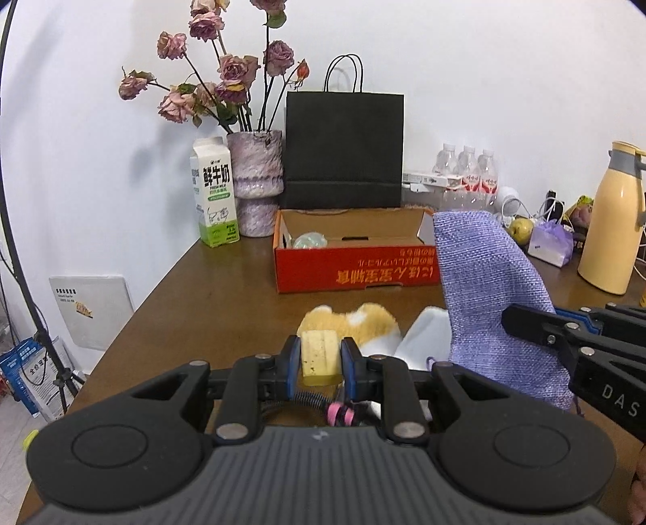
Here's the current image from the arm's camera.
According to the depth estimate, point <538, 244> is 56 cm from the camera.
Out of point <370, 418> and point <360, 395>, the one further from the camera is point <370, 418>.
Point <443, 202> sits 71 cm from the camera.
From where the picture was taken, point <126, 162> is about 69 cm away.
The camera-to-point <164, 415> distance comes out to 6 cm.
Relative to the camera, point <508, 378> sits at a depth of 15 cm.
